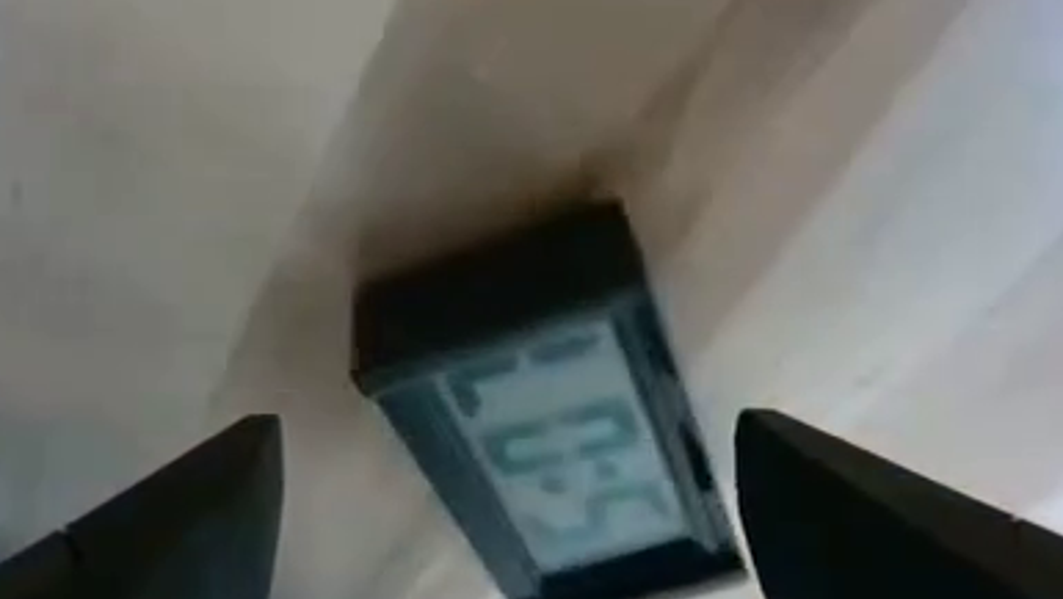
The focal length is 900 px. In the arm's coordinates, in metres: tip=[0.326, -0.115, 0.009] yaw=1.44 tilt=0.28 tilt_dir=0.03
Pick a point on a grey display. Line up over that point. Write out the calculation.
Grey display: pixel (548, 454)
Spot straight below the gripper: (524, 430)
Offset right in the image ≈ 0.004 m
Offset up in the image ≈ -0.005 m
Image right, in the arm's axes = (cos(yaw), sin(yaw)) = (cos(1.44), sin(1.44)) = (0.130, 0.991)
Image up, in the arm's axes = (-sin(yaw), cos(yaw)) = (-0.991, 0.130)
Move = offset right × image right + offset up × image up = 0.004 × (0.130, 0.991) + (-0.005) × (-0.991, 0.130) = (0.005, 0.003) m
New position = tip + move = (0.326, -0.115) + (0.005, 0.003) = (0.331, -0.112) m
Length of the move = √(0.005² + 0.003²) = 0.006 m
Lined up to begin with (within 0.02 m)? 0.006 < 0.02, so yes
